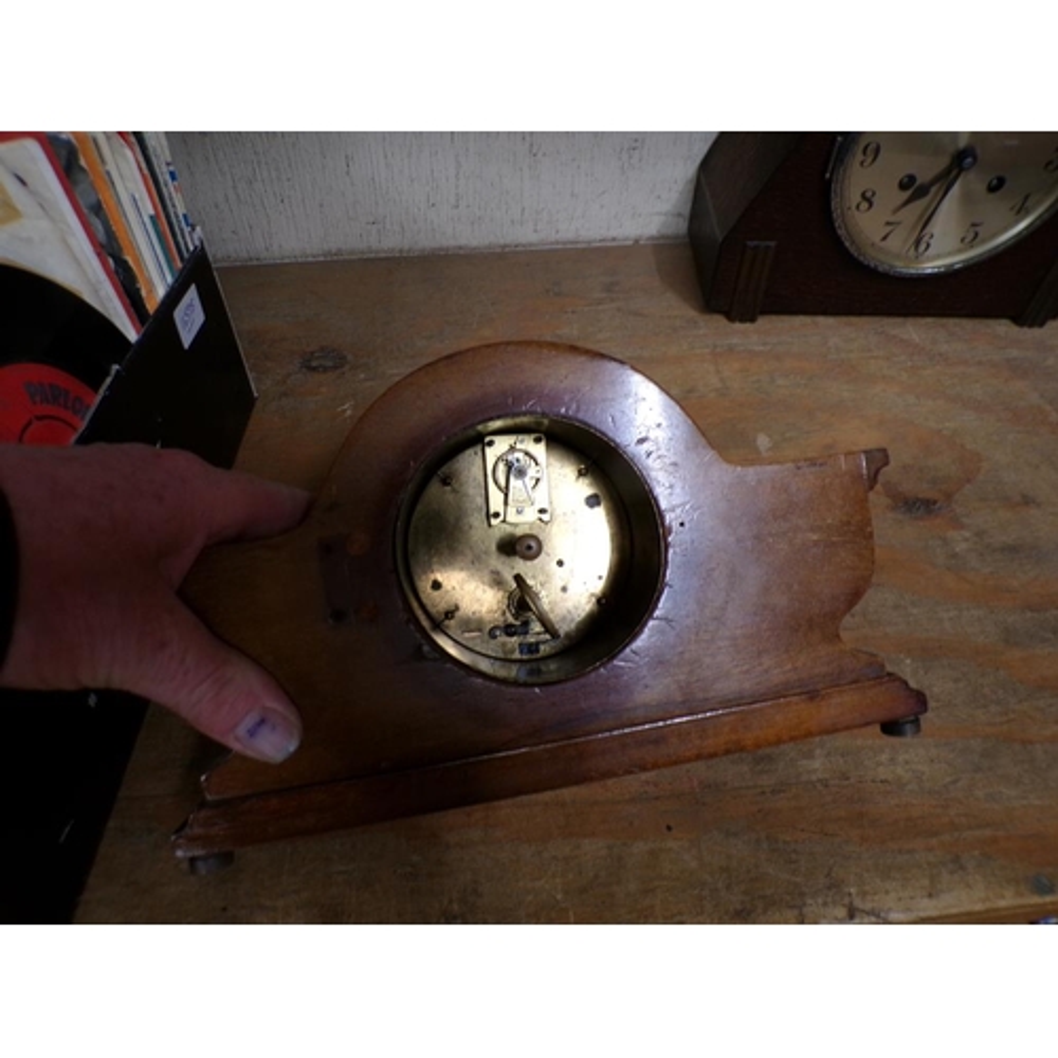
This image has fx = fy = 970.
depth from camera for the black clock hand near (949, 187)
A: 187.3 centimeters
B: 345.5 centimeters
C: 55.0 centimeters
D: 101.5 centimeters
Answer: C
